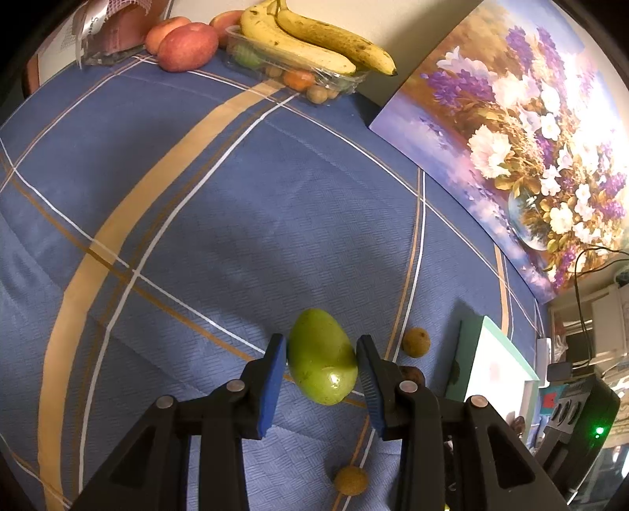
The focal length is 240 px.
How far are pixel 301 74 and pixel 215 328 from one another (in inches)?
11.13

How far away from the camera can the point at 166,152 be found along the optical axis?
0.481 ft

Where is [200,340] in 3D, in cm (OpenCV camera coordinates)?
(-7.0, 3.8, 12.8)

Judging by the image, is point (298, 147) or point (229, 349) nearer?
point (229, 349)

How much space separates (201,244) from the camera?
14.3 centimetres

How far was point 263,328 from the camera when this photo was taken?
14.7 cm

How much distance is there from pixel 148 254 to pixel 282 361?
10.8 centimetres

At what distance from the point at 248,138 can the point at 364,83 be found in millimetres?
241

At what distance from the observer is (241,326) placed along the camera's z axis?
0.141 metres

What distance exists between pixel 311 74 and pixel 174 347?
0.982 feet

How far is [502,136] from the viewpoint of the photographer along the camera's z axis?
20.8cm

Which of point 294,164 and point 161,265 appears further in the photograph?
point 294,164

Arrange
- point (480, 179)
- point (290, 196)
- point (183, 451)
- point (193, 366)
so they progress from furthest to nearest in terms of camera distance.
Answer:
point (480, 179) > point (290, 196) > point (193, 366) > point (183, 451)

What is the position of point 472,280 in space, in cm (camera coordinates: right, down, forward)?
(19.6, 0.4, 26.2)

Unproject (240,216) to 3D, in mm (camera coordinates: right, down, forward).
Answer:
(-55, -42, 160)

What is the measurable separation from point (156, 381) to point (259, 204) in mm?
139

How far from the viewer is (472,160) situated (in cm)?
25.4

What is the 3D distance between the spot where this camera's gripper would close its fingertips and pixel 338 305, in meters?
0.048

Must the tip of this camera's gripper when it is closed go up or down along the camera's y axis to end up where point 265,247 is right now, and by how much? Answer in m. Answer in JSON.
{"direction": "up", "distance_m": 0.054}

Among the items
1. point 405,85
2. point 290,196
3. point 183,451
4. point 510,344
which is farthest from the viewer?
point 510,344

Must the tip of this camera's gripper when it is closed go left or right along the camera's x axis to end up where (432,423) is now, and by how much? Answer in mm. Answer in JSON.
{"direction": "right", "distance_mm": 33}

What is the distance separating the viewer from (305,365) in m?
0.108

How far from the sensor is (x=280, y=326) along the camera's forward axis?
15.2 cm

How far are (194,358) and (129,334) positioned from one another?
0.044 meters

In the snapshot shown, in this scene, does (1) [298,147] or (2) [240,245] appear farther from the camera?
(1) [298,147]

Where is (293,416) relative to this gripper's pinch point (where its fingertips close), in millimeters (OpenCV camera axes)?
(-15, 56, 7)

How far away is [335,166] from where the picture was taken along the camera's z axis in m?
0.213
